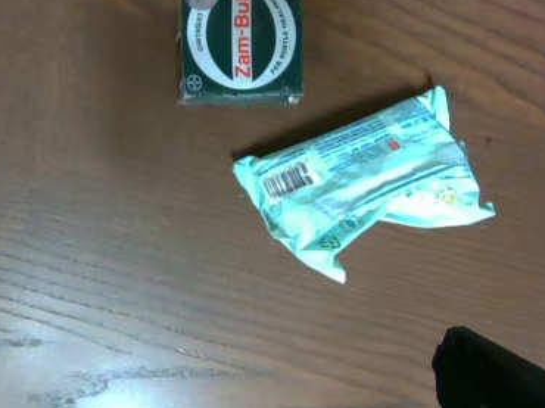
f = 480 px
> To get rid of the green packet @ (379, 171) with a single half-width crop, which side should I cut away, left or right?
[A] left
[B] right
[B] right
> On a mirror-reversed display of this view, which side of the green packet @ (379, 171) would the barcode show up on, left or right?
[A] left
[B] right
[B] right
> If the gripper swept sideways toward the barcode, which of its sides, right or left, would the gripper reach first, as seen from the camera?
[A] right
[B] left
[B] left
